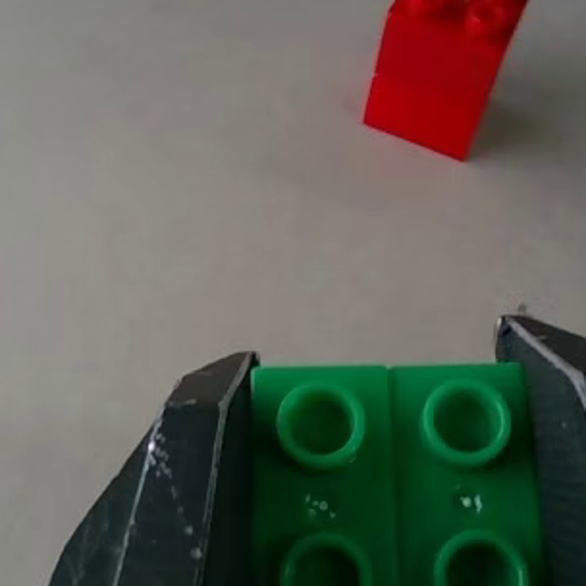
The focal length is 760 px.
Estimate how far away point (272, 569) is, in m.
0.079
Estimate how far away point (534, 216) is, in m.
0.205
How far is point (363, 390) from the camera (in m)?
0.084
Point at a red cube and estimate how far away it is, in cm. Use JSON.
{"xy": [446, 60], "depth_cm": 19.0}
